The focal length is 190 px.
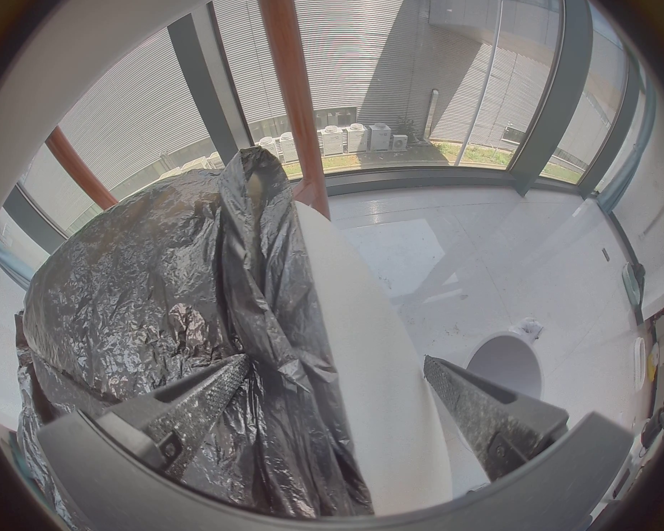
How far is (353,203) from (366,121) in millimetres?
320

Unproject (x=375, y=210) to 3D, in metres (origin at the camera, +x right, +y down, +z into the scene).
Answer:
(0.170, -0.216, 0.708)

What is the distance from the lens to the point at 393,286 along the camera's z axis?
559 millimetres

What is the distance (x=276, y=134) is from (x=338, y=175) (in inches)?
11.67

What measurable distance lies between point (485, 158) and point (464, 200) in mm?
319

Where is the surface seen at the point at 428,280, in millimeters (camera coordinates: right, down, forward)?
(307, 46, 560)

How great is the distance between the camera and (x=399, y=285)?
21.95 inches

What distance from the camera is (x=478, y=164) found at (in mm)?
749

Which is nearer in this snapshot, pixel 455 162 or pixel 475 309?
pixel 475 309

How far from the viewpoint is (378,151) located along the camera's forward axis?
68.6 cm

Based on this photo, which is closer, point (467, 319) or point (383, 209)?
point (467, 319)

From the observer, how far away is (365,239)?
646 mm

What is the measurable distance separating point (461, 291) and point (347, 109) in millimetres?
721

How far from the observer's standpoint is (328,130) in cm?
59.0

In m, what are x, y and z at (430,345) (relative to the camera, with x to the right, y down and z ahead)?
(0.279, 0.224, 0.467)

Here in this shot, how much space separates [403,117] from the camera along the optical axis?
56.4cm

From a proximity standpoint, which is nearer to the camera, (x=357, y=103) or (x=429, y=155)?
(x=357, y=103)

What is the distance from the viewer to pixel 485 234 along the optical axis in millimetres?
634

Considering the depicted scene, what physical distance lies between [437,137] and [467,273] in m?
0.57

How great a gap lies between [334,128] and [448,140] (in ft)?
1.64

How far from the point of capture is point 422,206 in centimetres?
71.0
